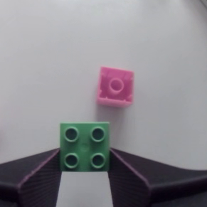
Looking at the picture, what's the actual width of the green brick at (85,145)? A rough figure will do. Approximately 0.03m.
